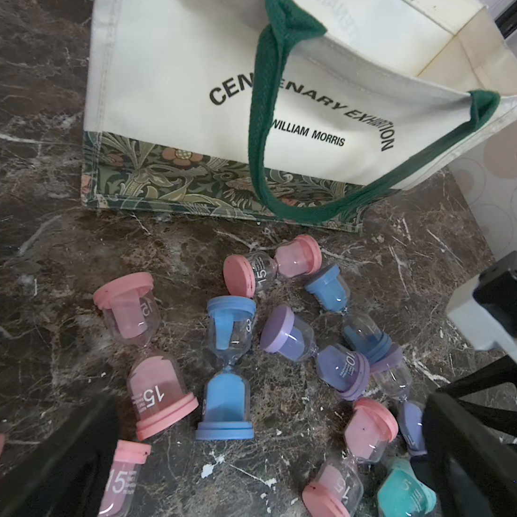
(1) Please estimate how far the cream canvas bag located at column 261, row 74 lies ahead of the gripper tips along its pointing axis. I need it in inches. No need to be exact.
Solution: The cream canvas bag located at column 261, row 74 is 5 in ahead.
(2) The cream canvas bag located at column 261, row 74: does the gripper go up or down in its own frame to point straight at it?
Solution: In the tool frame, pointing straight at the cream canvas bag located at column 261, row 74 requires the gripper to move up.
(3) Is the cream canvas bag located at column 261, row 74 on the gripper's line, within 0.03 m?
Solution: No.
